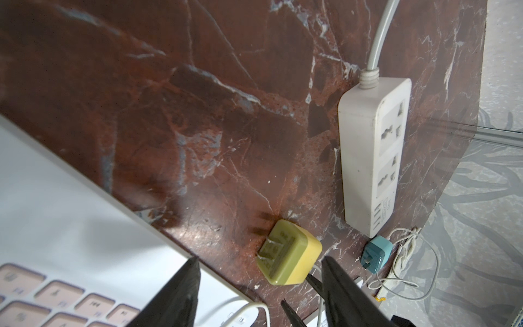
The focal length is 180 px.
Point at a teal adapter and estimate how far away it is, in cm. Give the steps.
Location: (378, 248)
Edges: (366, 269), (385, 238)
Size in the image = sqrt((385 - 366)**2 + (269 - 238)**2) = 36 px
Real size ~ 5.9 cm
Depth = focal length * real size / size in the image = 180 * 5.9 / 36 = 29.5 cm
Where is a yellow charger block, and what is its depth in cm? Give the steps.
Location: (289, 252)
Edges: (264, 242), (310, 269)
Size in the image = sqrt((310 - 264)**2 + (269 - 242)**2) = 53 px
Real size ~ 4.4 cm
Depth = focal length * real size / size in the image = 180 * 4.4 / 53 = 14.9 cm
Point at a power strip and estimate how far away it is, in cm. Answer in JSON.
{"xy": [373, 110], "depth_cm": 12.9}
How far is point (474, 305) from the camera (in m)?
0.508
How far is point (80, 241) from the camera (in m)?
0.079
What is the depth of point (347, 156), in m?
0.169
